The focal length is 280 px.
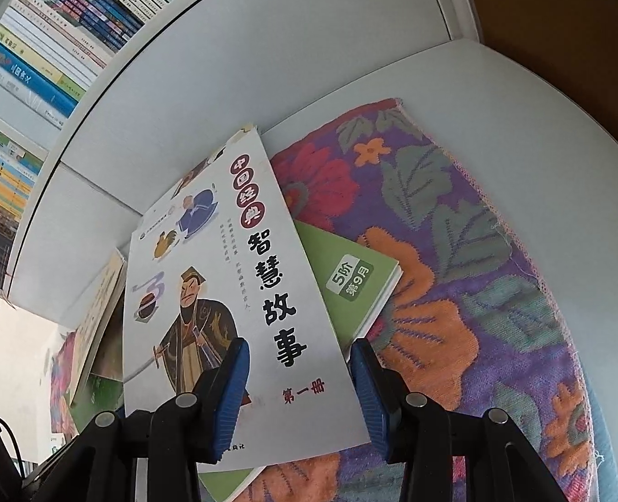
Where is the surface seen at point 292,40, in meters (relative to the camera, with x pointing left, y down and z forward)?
(0.014, -0.216, 0.229)

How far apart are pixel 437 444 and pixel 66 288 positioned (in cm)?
64.7

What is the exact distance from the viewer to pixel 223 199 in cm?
19.7

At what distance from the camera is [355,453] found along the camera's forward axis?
105mm

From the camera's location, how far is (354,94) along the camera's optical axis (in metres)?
0.25

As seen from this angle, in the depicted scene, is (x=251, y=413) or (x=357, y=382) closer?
(x=357, y=382)

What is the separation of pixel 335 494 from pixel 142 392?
0.466 ft

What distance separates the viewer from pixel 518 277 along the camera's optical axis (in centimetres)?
10.6

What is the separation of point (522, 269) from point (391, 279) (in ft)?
0.22

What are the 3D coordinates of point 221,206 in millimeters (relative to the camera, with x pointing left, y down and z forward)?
(62, -33, 194)

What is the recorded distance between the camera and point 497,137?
15.3 centimetres

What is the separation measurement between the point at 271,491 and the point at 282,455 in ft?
0.12

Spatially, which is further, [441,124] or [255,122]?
[255,122]

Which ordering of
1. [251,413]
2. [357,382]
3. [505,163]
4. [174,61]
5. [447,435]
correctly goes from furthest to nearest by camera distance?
1. [174,61]
2. [505,163]
3. [251,413]
4. [357,382]
5. [447,435]

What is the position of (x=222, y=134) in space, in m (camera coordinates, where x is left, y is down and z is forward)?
(0.100, -0.139, 0.300)

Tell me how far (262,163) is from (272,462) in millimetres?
184

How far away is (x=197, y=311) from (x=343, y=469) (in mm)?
124

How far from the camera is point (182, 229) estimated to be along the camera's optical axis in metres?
0.21

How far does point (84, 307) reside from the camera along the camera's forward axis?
39.5cm

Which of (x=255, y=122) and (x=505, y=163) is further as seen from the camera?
(x=255, y=122)

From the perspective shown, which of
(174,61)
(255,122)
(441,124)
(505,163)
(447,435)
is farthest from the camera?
(255,122)

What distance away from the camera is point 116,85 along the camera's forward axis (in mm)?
211

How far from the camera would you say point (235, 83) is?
0.26m
